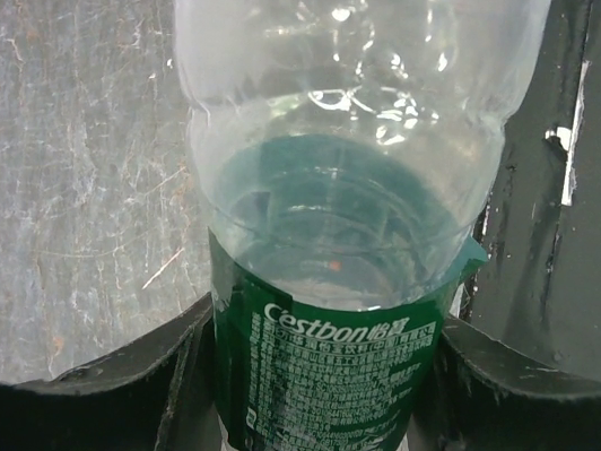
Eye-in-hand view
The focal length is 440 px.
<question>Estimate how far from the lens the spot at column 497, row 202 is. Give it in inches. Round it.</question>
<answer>About 15 inches.</answer>
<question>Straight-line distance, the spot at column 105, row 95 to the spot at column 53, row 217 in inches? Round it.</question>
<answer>About 6 inches.</answer>
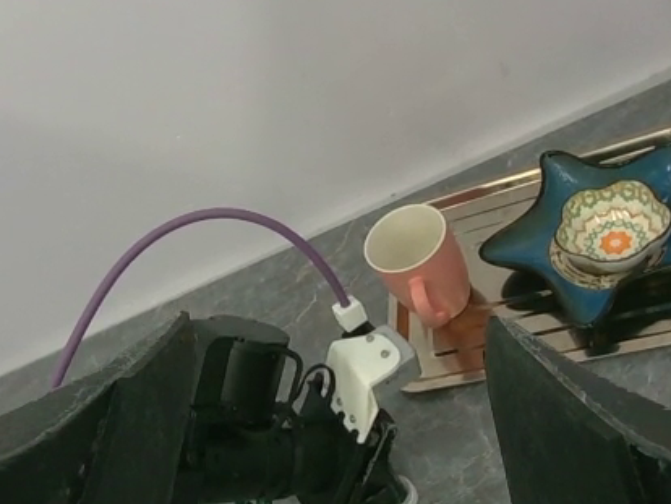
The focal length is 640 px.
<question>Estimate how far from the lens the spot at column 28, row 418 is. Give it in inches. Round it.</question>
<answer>About 4 inches.</answer>
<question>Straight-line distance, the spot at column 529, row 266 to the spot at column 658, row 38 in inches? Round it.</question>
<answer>About 13 inches.</answer>
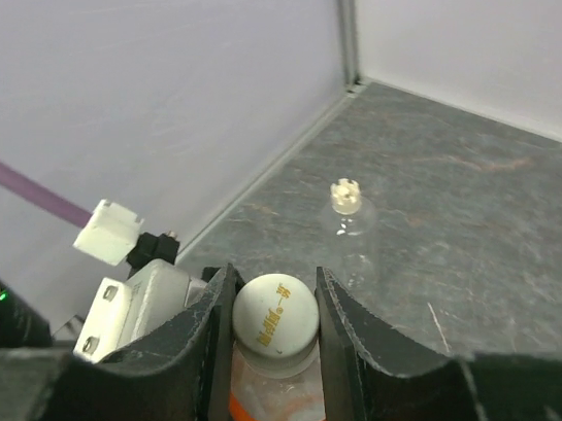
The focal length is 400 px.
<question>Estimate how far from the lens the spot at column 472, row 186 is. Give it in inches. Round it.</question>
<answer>About 25 inches.</answer>
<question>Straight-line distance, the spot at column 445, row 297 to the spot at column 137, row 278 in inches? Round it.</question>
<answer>About 19 inches.</answer>
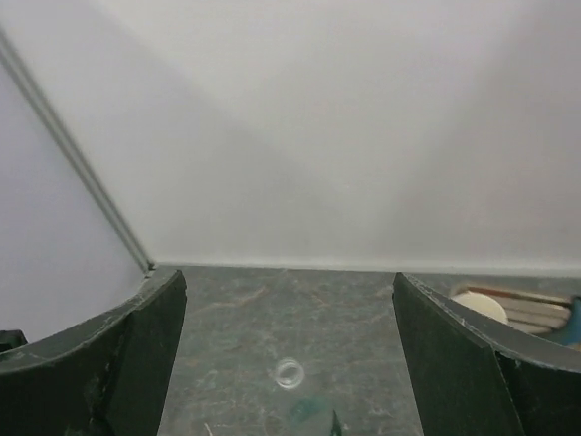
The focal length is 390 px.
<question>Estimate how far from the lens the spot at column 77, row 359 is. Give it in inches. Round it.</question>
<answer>About 3 inches.</answer>
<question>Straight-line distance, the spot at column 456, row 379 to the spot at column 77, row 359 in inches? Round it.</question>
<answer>About 3 inches.</answer>
